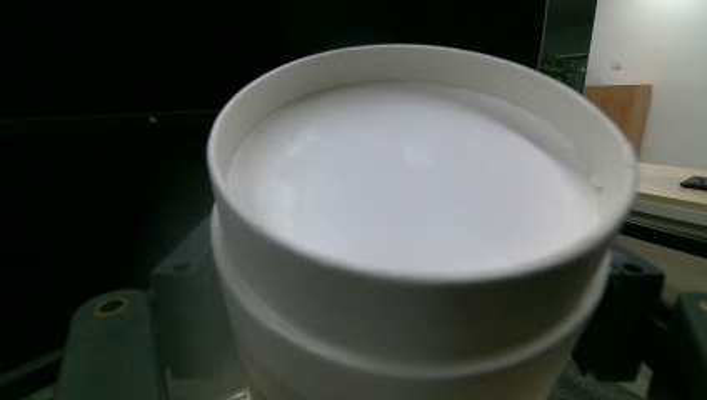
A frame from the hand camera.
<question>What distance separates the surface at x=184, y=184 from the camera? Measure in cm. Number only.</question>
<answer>109.9</answer>
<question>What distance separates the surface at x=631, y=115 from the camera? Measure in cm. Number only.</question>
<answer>328.7</answer>
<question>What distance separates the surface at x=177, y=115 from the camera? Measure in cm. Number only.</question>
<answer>104.8</answer>
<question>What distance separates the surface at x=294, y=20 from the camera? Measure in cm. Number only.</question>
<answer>102.9</answer>
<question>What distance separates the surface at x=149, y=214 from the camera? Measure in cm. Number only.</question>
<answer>107.9</answer>
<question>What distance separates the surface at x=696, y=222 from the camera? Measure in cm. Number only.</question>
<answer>104.3</answer>
